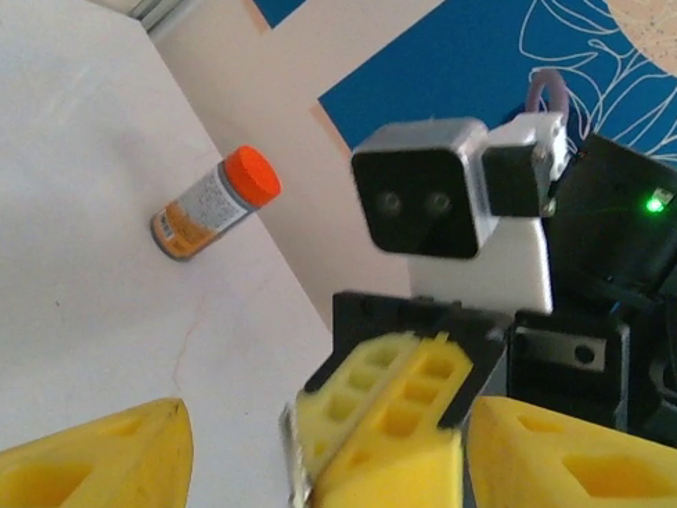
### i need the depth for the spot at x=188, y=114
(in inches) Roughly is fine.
Approx. 26 in.

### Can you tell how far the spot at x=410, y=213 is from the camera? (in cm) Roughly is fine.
Approx. 18 cm.

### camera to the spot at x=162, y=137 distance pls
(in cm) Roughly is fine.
Approx. 57 cm.

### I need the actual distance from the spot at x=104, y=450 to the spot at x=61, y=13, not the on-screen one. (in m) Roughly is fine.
Approx. 0.59 m.

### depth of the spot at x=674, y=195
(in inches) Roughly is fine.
Approx. 9 in.

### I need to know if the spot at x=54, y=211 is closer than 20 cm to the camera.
No.

